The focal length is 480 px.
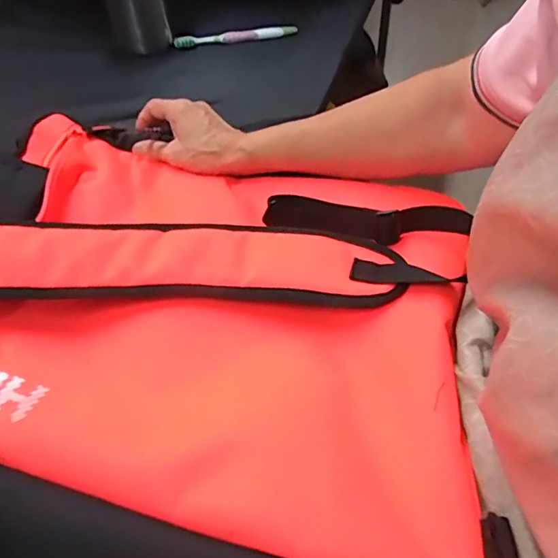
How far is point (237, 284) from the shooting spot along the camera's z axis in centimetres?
39.1

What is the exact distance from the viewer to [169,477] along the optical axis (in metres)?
0.293

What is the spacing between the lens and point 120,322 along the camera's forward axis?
1.273ft

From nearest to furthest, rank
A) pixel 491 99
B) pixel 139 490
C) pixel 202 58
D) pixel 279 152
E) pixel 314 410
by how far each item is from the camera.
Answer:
pixel 139 490 < pixel 314 410 < pixel 491 99 < pixel 279 152 < pixel 202 58

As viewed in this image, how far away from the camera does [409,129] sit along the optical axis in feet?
1.394

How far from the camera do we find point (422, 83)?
0.418m

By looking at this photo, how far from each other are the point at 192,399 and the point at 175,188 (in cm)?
23.8

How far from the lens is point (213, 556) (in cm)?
27.8

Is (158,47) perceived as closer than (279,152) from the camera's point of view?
No

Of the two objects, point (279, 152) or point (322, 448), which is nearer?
point (322, 448)

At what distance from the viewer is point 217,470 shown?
0.296 m

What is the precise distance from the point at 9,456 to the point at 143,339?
0.117 metres

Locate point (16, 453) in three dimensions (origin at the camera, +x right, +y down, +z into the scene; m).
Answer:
(-0.166, 0.111, 0.302)

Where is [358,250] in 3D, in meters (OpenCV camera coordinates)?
(0.068, -0.024, 0.403)

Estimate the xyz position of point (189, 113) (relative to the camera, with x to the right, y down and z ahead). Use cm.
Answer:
(-9.2, -17.1, 49.2)

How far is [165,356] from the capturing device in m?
0.369

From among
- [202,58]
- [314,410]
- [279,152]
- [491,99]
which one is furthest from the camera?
[202,58]

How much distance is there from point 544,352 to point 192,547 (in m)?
0.220

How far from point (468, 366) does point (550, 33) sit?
0.222 m

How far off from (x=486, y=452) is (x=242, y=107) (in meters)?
0.537

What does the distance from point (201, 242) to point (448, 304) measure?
0.210 meters

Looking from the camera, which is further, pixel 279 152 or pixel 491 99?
pixel 279 152

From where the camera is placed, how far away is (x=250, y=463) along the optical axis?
299 millimetres
